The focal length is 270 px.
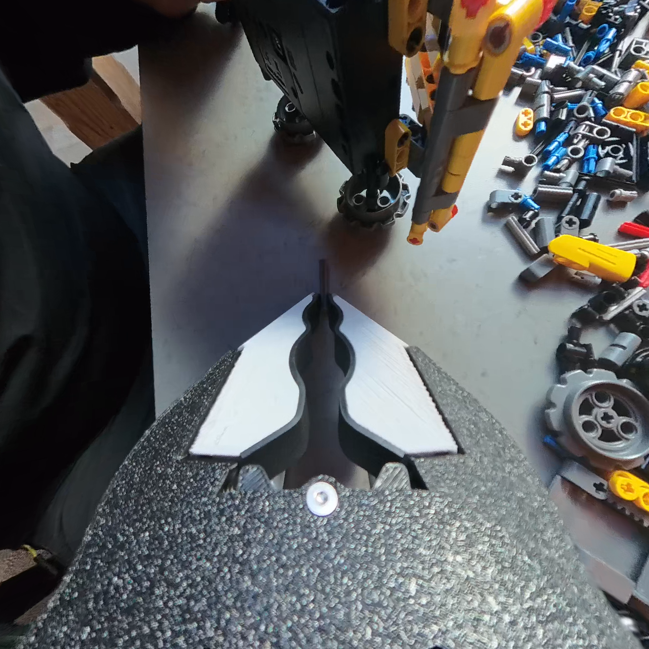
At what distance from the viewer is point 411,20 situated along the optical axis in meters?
0.072

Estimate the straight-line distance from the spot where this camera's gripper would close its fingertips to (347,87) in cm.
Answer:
9.0

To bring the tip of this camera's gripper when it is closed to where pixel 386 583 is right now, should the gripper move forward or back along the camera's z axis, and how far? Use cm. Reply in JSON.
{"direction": "back", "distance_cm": 11.1}

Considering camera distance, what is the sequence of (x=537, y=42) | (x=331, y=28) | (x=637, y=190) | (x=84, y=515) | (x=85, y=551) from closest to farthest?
(x=85, y=551) → (x=331, y=28) → (x=637, y=190) → (x=537, y=42) → (x=84, y=515)

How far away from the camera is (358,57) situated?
0.082 m

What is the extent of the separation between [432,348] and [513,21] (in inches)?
4.53

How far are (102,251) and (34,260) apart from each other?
2.63 inches

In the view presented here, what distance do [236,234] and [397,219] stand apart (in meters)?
0.100

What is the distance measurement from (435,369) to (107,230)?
294 millimetres

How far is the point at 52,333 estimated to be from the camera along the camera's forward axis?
20.2 centimetres

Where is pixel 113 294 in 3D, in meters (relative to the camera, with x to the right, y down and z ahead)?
(-0.195, -0.028, 0.252)

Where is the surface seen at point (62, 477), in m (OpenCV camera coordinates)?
(-0.225, 0.131, 0.234)

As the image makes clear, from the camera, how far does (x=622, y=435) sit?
111 millimetres

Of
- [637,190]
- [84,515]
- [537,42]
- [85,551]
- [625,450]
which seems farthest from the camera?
[84,515]

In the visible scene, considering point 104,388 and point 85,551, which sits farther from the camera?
point 104,388

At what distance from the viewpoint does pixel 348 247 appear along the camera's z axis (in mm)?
161

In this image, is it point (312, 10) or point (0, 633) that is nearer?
point (312, 10)

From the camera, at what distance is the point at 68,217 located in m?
0.191

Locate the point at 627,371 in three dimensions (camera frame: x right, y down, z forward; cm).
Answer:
(13.5, 2.1, 12.1)

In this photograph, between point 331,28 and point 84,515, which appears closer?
point 331,28

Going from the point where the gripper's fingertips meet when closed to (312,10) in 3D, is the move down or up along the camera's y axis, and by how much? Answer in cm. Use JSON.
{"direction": "up", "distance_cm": 7.5}

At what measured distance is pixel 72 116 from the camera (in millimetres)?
745

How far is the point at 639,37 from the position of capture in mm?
163

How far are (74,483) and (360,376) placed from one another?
29.5cm

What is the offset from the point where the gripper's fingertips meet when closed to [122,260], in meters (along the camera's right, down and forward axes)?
(-0.196, -0.048, 0.112)

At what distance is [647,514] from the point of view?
0.107 m
